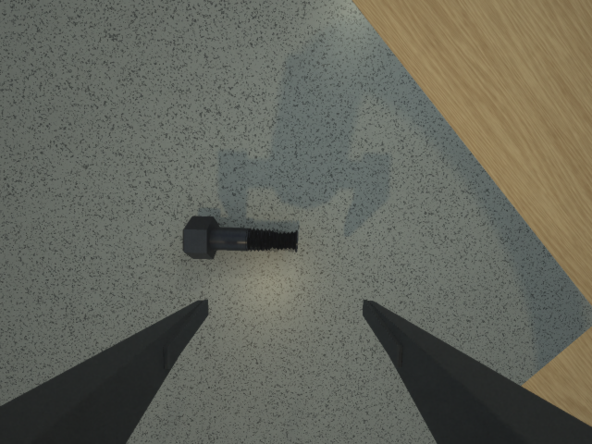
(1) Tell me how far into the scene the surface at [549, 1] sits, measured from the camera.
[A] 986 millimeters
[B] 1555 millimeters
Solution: A
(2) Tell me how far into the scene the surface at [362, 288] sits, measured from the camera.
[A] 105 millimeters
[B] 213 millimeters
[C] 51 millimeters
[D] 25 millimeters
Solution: B
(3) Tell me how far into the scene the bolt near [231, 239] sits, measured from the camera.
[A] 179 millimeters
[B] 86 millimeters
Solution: A
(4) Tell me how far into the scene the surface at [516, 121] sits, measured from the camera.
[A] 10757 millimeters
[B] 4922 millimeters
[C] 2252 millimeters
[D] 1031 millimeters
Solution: D
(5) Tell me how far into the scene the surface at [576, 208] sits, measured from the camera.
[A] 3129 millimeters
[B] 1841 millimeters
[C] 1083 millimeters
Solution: C
